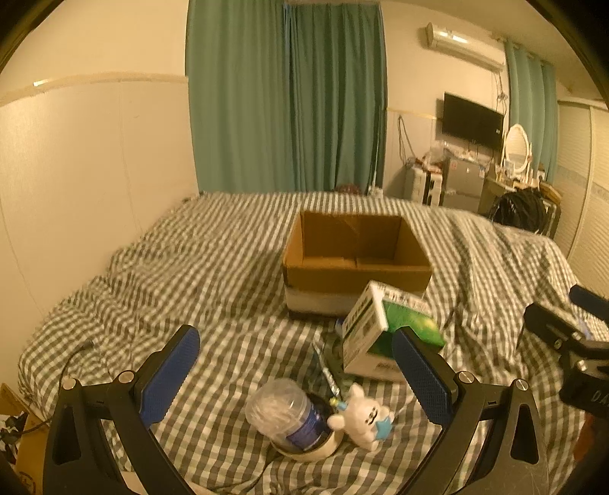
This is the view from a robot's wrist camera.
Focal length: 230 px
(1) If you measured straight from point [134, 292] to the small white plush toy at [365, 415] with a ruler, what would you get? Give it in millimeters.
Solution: about 458 millimetres
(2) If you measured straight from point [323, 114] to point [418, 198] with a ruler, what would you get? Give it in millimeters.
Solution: about 1241 millimetres
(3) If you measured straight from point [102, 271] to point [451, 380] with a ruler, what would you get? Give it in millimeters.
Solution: about 659 millimetres
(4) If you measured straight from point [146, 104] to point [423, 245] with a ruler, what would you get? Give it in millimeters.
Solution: about 879 millimetres
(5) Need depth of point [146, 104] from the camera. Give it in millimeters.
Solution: about 478 millimetres
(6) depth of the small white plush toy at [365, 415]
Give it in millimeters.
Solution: about 178 millimetres
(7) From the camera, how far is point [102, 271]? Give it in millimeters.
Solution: about 441 millimetres
